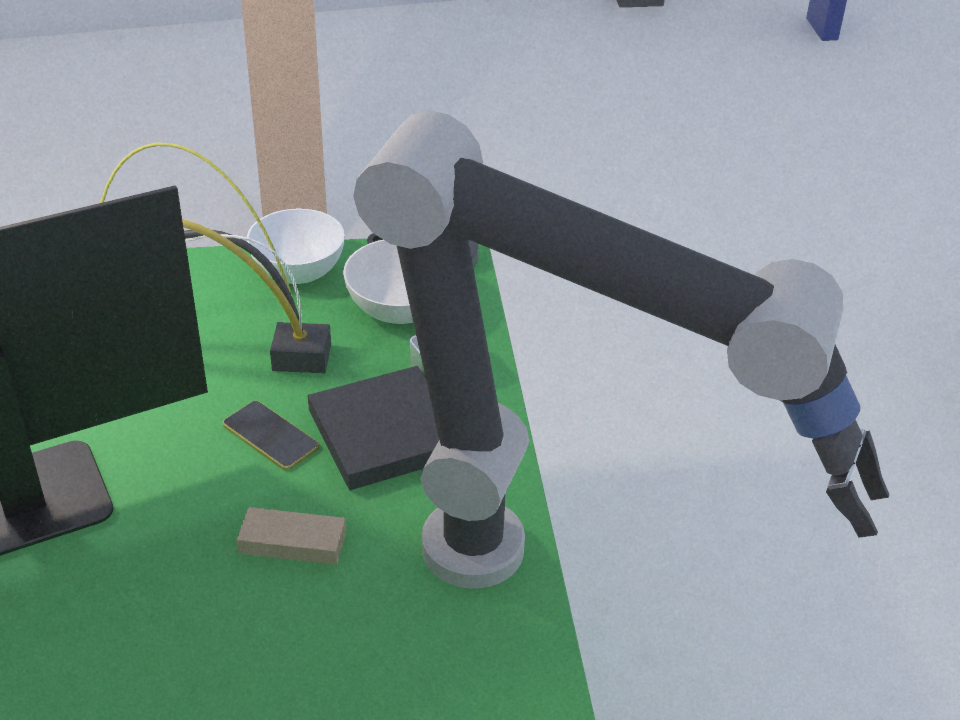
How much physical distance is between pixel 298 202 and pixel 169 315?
1.698m

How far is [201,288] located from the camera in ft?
7.185

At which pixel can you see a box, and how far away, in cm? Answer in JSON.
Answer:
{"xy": [377, 426], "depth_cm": 190.0}

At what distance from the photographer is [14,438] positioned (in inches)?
67.00

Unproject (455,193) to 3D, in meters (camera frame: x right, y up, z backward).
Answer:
(-0.026, 0.175, -1.372)

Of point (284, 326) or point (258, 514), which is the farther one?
point (284, 326)

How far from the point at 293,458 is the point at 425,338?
0.461 m

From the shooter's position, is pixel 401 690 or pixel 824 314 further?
pixel 401 690

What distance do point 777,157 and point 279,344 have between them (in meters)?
2.340

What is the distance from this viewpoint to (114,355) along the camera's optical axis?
1730mm

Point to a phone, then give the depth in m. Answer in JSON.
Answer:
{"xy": [271, 435], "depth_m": 1.915}

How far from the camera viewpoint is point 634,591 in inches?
104.53

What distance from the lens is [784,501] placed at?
2.856 metres

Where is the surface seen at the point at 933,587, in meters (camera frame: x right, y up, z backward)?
(0.930, -0.466, -2.682)

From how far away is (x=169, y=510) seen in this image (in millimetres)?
1809

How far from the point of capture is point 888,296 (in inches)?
134.87

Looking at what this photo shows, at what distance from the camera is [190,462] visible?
6.170 ft

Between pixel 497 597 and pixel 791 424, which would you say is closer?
pixel 497 597

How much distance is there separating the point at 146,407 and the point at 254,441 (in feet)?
0.566
